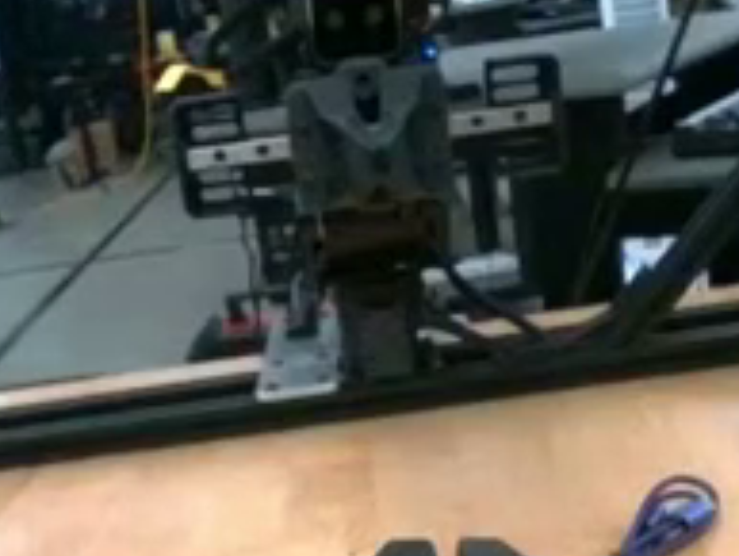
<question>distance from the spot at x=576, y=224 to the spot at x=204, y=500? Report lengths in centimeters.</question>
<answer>53.4 cm.</answer>
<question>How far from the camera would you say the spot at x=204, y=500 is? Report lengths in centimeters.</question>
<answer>66.9 cm.</answer>
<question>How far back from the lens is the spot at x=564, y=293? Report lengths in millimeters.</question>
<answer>1117 mm.</answer>
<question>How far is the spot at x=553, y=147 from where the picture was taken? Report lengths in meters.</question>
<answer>0.617 m.</answer>
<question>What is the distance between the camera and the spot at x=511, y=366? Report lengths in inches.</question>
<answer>30.2 in.</answer>
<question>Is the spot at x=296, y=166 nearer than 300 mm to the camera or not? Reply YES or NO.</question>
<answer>NO.</answer>
